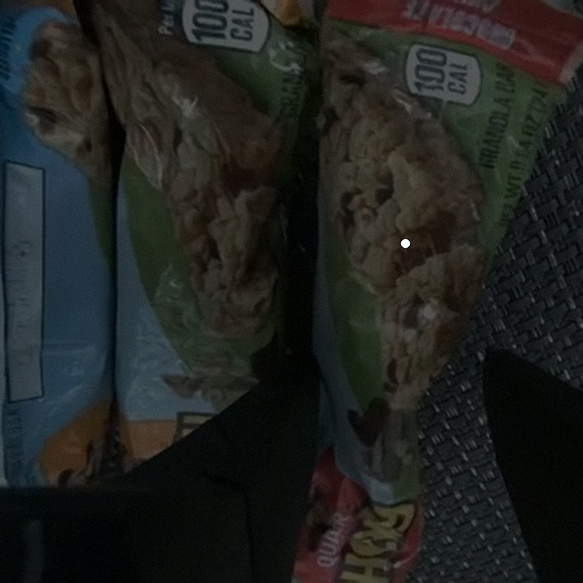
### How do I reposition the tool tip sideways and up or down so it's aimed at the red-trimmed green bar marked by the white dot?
left by 0.2 in and up by 1.4 in

